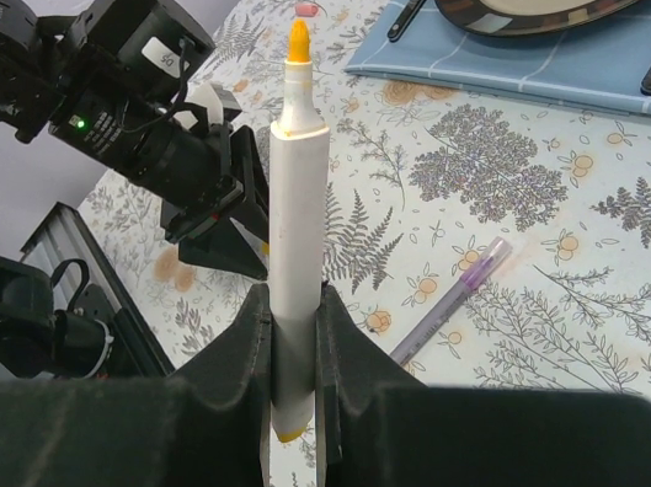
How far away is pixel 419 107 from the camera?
42.4 centimetres

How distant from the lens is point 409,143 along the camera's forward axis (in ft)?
1.356

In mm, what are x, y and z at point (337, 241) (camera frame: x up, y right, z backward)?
(2, 10, -408)

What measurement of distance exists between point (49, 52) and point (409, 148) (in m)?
0.274

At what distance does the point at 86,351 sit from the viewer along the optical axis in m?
0.467

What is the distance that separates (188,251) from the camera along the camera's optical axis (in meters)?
0.385

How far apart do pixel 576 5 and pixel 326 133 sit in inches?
14.29

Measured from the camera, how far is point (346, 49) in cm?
51.2

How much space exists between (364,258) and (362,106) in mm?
162

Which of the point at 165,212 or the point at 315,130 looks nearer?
the point at 315,130

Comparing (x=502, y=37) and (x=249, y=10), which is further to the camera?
(x=249, y=10)

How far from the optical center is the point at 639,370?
0.871 feet

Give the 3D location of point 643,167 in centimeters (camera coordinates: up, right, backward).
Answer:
(4.7, 19.8, -30.8)

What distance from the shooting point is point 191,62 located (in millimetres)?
303

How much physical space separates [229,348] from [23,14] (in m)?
0.296

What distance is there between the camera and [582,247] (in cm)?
30.7

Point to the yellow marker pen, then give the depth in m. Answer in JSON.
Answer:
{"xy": [298, 218], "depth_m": 0.103}

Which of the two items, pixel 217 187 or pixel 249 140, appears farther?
pixel 249 140

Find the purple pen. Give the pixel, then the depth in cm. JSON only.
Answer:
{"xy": [451, 301], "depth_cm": 32.7}
